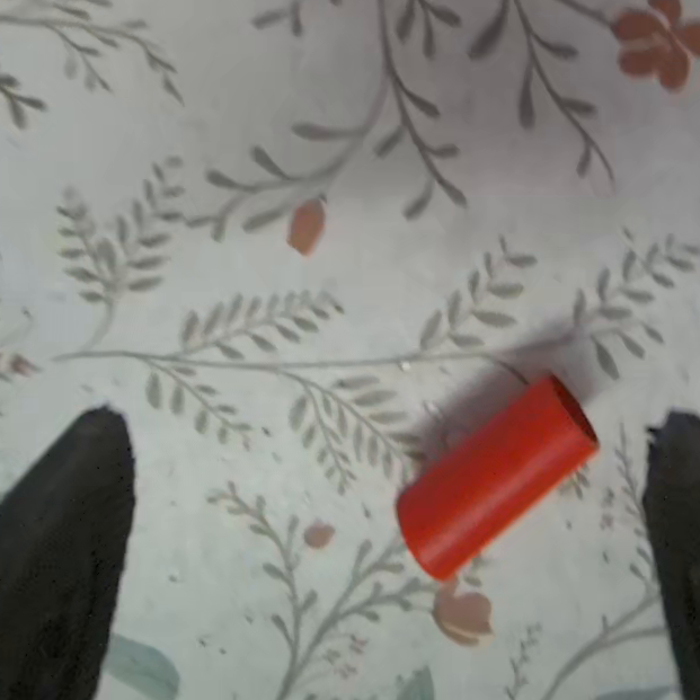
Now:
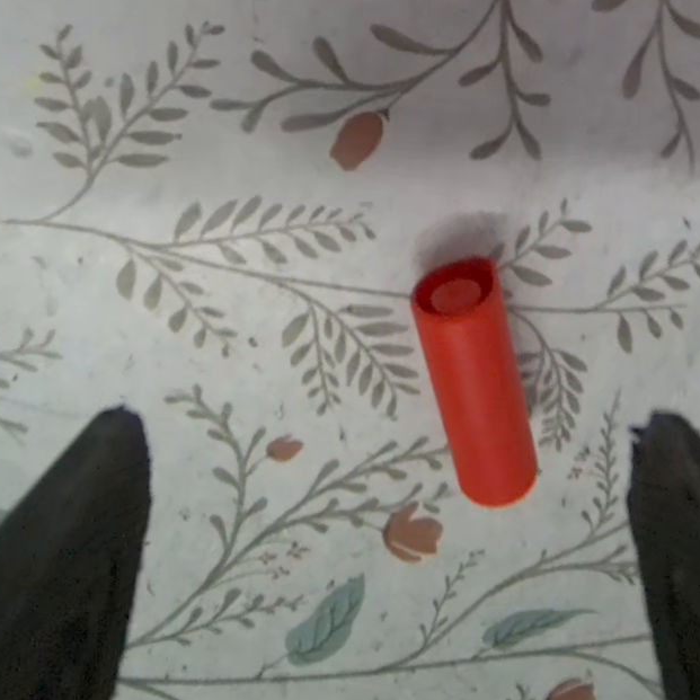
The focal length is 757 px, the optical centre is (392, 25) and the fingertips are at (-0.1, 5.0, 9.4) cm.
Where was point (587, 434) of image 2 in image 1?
[605, 475]
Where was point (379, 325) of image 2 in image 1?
[370, 394]
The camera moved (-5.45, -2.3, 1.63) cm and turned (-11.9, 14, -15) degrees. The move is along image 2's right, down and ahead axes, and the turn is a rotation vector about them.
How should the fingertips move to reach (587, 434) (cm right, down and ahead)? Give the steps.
In image 1: (605, 475)
Lens distortion: small
With the camera's turn undone = (605, 475) rotated by (11.9, -14, 15) degrees = (316, 289)
Shift in x = 316 - 587 = -271 px
Pixels from centre = 316 - 392 = -76 px
Depth = (focal length * move right - pixels from centre * move ahead) / shift = (757 * (-5.45) - (-76) * 1.63) / (-271) = (-4125.65 - (-123.88)) / (-271) = -4001.77 / (-271) = 14.8 cm
Right of the camera ~ 3.8 cm
Down from the camera ~ 7.5 cm
Offset = (right, down, depth) - fingertips = (3.8, 7.5, 14.8) - (-0.1, 5.0, 9.4) = (3.9, 2.5, 5.4) cm
Would the fingertips close on that exact spot? no
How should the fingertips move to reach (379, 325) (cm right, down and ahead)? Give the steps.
In image 1: (370, 394)
Lens distortion: small
With the camera's turn undone = (370, 394) rotated by (11.9, -14, 15) degrees = (116, 188)
Shift in x = 116 - 379 = -263 px
Pixels from centre = 116 - 392 = -276 px
Depth = (focal length * move right - pixels from centre * move ahead) / shift = (757 * (-5.45) - (-276) * 1.63) / (-263) = (-4125.65 - (-449.88)) / (-263) = -3675.77 / (-263) = 14.0 cm
Right of the camera ~ -0.2 cm
Down from the camera ~ 5.2 cm
Offset = (right, down, depth) - fingertips = (-0.2, 5.2, 14.0) - (-0.1, 5.0, 9.4) = (-0.1, 0.2, 4.6) cm
Would the fingertips close on that exact spot? no
